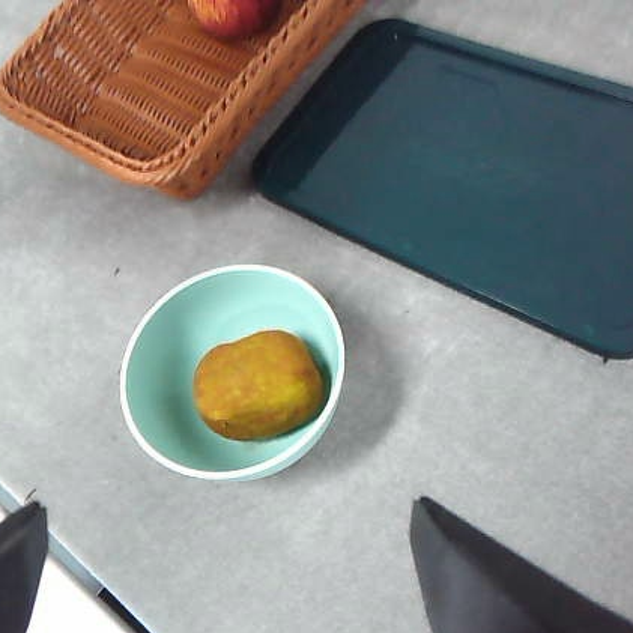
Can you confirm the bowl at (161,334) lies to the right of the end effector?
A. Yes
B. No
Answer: B
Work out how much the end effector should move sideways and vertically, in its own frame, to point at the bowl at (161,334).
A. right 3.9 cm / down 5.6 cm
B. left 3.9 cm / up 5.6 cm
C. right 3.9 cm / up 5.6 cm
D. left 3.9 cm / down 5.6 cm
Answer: D
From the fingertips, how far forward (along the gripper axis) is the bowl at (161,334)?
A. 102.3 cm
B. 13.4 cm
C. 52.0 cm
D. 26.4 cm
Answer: D
